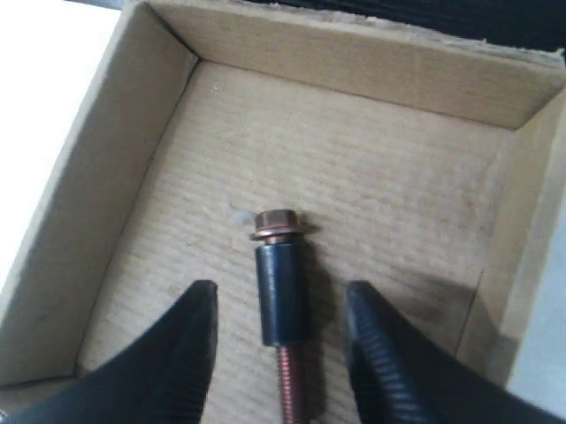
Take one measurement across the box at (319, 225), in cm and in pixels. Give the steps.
Physical size ≈ 16.2 cm
Opposite edges: (51, 176), (542, 266)
Size in the image = √((542 - 51)² + (266 - 176)²) = 499 px
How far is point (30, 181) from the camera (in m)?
0.217
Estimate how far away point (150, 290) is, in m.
0.182
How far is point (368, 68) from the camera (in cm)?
15.2
